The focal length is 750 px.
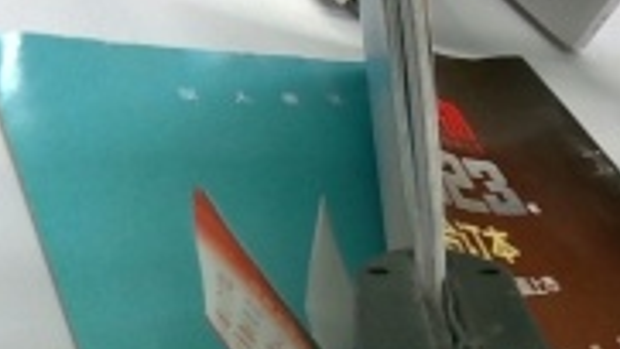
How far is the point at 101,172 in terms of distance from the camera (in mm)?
180

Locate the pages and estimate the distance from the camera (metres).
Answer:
[405,104], 0.102 metres

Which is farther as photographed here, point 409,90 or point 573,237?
point 573,237

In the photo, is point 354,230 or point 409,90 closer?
point 409,90

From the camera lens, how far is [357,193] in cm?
20.8

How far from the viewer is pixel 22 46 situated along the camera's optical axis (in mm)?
205

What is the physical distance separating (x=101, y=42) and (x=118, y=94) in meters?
0.02

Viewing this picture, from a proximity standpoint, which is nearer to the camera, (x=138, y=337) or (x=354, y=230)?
(x=138, y=337)

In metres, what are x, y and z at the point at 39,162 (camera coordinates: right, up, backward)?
(-0.061, 0.002, -0.176)

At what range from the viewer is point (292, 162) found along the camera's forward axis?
0.21 metres

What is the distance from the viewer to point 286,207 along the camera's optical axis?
19.3cm

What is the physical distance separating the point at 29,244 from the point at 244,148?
0.214 ft

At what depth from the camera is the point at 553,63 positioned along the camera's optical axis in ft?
1.12

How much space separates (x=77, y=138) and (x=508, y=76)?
178 mm

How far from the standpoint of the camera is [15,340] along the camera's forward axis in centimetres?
14.1

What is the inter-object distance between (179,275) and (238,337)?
2.0 cm

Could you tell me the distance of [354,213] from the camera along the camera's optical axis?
20.1cm

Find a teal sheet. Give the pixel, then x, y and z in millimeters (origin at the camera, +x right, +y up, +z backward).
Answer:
(155, 227), at (-35, -13, -174)

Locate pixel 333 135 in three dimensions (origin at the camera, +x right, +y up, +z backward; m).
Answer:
(0.008, 0.011, -0.224)
